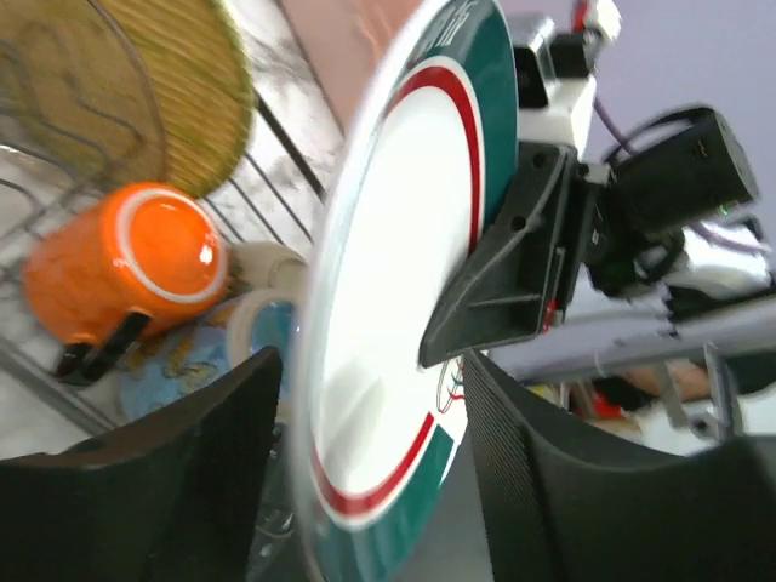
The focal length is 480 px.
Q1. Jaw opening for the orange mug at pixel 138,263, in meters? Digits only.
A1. 0.08

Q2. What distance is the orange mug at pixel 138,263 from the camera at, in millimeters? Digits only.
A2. 254

